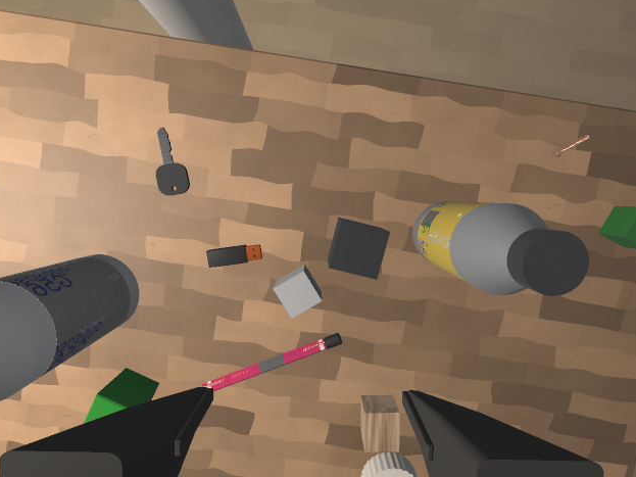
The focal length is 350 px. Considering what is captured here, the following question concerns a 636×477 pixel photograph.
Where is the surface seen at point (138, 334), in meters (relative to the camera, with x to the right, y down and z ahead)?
(-0.158, 0.084, 0.302)

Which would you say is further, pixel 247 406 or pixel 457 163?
pixel 247 406

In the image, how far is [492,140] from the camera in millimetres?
284

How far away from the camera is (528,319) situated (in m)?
0.302

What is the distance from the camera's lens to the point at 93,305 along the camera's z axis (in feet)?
0.778

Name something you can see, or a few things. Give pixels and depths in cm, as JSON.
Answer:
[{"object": "pencil", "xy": [274, 363], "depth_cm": 29.6}, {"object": "key", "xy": [170, 170], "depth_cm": 28.2}, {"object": "bottle", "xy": [500, 247], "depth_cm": 17.5}, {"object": "USB stick", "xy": [233, 255], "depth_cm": 28.5}, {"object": "block", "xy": [298, 291], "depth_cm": 27.0}]

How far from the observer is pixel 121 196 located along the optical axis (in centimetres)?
28.8

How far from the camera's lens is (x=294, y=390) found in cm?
30.9

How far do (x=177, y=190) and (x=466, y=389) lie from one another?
1.001ft

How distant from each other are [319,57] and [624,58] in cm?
82.0

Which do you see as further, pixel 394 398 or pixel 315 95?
pixel 394 398

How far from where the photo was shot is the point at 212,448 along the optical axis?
31.5 centimetres

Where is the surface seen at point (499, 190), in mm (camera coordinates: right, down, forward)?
(152, -40, 289)

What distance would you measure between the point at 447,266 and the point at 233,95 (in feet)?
0.689

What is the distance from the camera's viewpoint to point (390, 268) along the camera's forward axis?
29.6cm

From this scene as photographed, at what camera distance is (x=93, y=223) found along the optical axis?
0.954 ft

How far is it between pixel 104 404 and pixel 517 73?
3.702 feet
